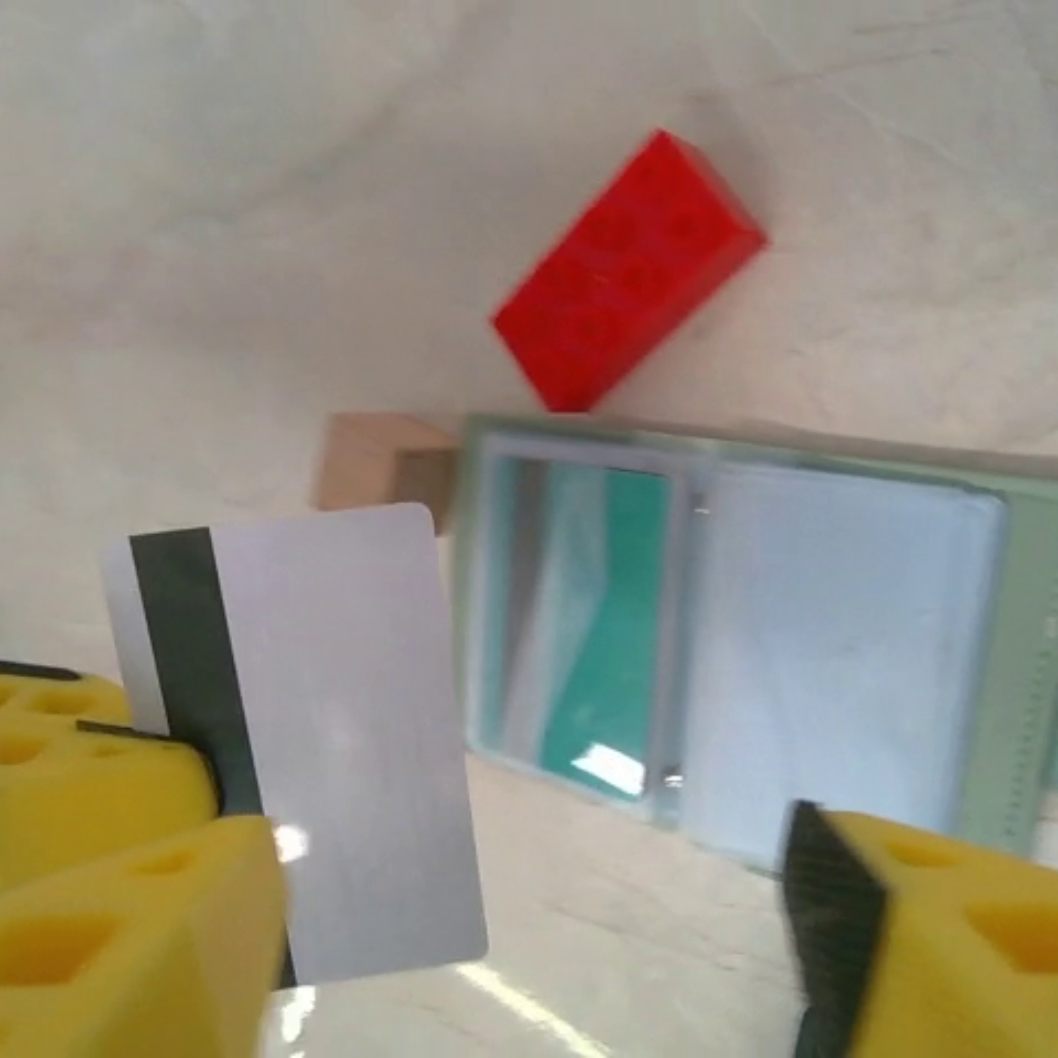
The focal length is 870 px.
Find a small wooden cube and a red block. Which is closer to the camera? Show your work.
Small wooden cube: pixel (386, 457), depth ≈ 23.8 cm
Red block: pixel (660, 241), depth ≈ 19.4 cm
Compare the depths: 19.4 < 23.8
Answer: red block
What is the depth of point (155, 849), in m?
0.08
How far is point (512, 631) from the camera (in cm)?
24.6
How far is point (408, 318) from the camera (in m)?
0.27
